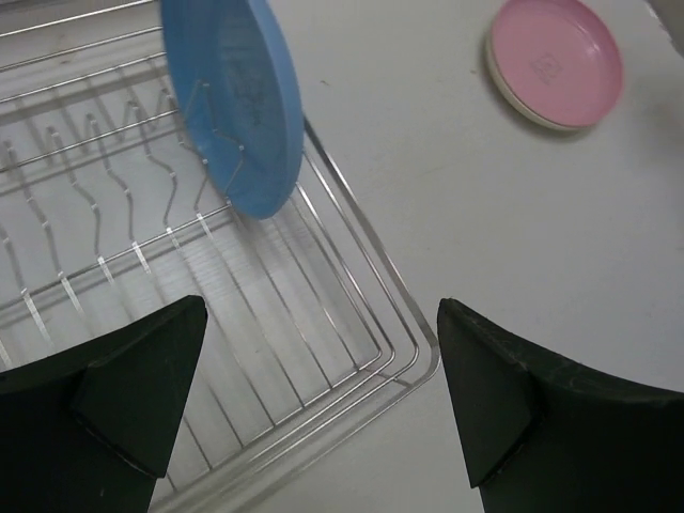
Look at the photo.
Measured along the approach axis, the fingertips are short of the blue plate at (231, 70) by 220 millimetres.
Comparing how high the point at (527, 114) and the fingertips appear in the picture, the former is higher.
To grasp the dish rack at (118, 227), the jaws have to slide left.
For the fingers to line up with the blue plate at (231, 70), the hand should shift 72 millimetres left.
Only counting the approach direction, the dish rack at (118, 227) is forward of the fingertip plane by 184 millimetres.
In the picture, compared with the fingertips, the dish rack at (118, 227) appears higher.
